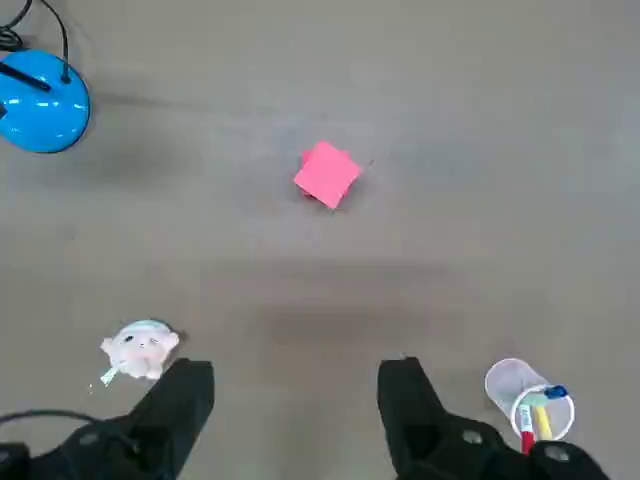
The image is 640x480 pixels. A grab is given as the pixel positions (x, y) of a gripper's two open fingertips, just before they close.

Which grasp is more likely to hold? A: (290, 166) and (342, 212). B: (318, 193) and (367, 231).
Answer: A

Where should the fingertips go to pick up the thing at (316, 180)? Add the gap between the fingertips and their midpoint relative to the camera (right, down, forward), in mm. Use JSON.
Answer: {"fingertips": [[300, 156], [352, 193]], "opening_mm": 80, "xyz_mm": [4, -87, 491]}

